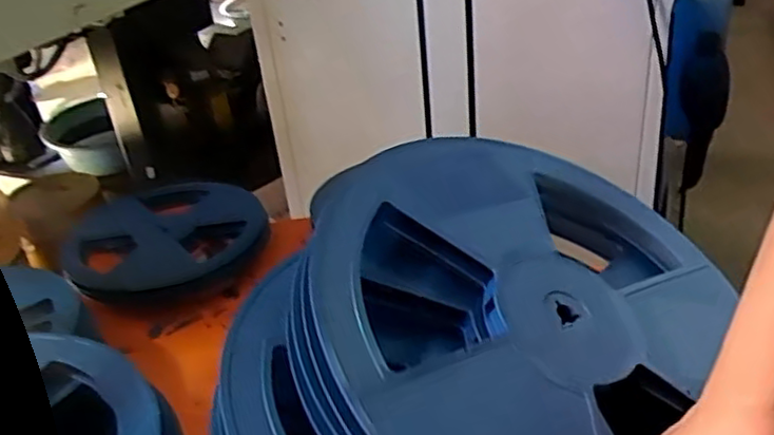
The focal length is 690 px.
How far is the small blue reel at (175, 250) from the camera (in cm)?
115.7
